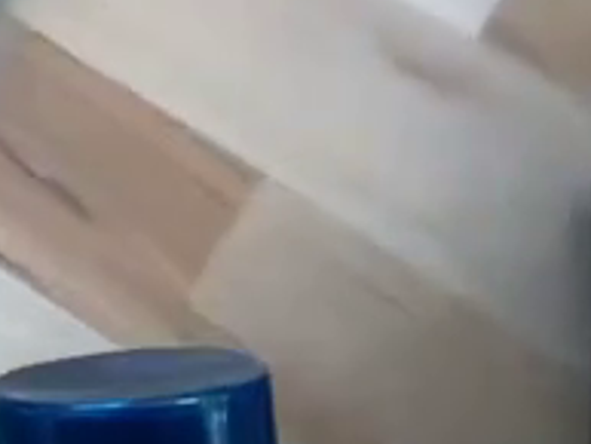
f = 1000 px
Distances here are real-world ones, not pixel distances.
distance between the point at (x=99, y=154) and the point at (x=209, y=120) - 2.2 centimetres
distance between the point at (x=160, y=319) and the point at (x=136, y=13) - 6.2 centimetres
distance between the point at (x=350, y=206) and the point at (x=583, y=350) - 5.0 centimetres
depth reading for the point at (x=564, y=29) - 21.2 centimetres
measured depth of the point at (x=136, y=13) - 20.3 centimetres
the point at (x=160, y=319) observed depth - 19.1 centimetres
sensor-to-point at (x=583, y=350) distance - 20.0 centimetres
